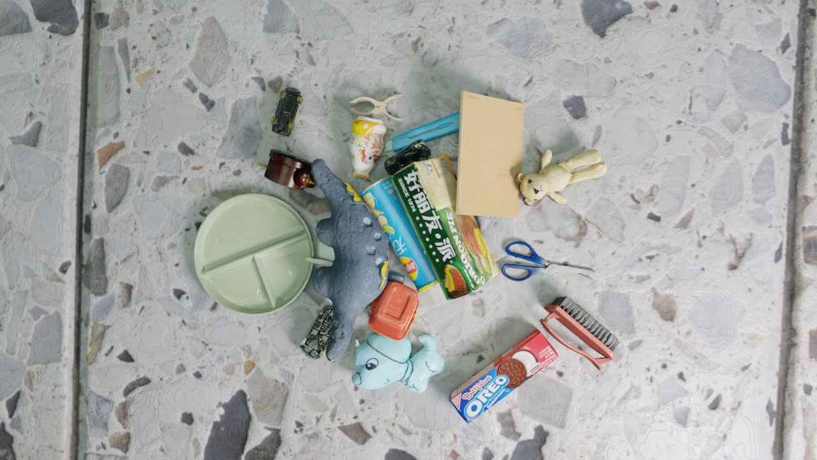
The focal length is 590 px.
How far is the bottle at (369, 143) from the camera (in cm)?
106.9
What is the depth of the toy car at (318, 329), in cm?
109.5
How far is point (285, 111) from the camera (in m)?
1.07
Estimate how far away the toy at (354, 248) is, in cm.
102.9
